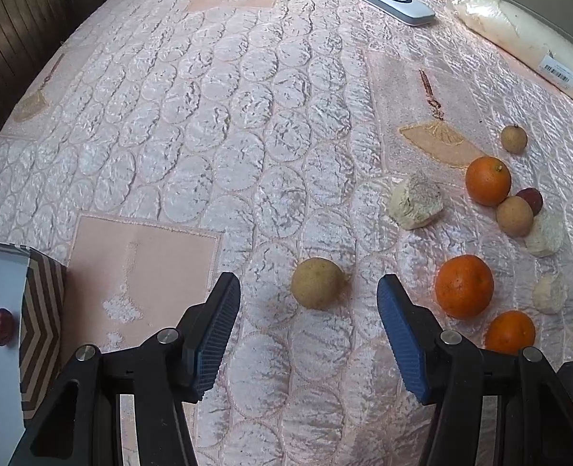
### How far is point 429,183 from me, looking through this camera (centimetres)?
15.7 cm

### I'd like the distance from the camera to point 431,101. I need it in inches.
7.9 in

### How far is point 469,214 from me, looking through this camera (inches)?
6.5 in

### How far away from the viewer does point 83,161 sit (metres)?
0.171 m

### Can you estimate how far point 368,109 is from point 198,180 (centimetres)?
12.8 cm

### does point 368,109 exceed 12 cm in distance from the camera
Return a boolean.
True

